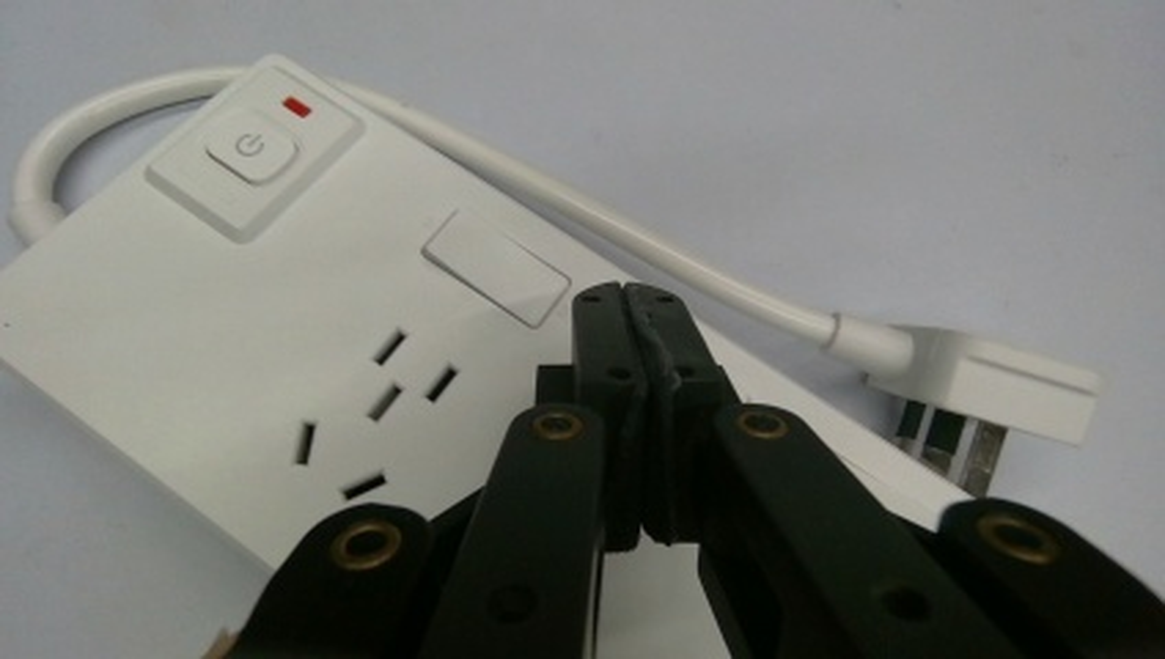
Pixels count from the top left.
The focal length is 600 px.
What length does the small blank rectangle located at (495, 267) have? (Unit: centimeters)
Approx. 2.9 cm

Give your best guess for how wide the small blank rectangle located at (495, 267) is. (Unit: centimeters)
Approx. 1.4 cm

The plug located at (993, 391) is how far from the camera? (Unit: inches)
Approx. 4.8 in

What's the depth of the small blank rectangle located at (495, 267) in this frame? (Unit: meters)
Approx. 0.125 m

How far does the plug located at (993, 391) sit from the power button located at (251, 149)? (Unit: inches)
Approx. 6.4 in

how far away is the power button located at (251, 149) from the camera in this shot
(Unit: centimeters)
Approx. 12.5 cm

